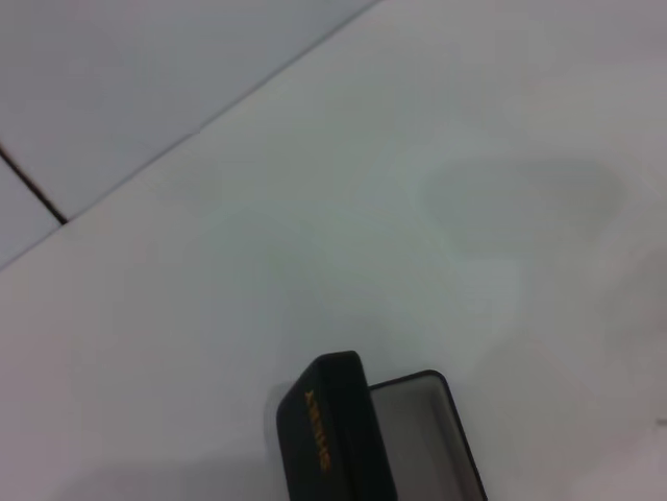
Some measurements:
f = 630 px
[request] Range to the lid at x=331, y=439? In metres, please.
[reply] 0.234 m
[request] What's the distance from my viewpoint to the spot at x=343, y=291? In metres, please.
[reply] 0.333 m
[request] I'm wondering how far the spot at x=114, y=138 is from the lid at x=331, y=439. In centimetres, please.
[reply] 20.8 cm
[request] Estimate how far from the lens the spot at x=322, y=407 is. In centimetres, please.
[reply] 24.3 cm
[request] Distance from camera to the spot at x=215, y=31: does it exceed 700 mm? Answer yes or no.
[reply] No
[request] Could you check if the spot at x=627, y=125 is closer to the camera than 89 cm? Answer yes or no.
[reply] Yes
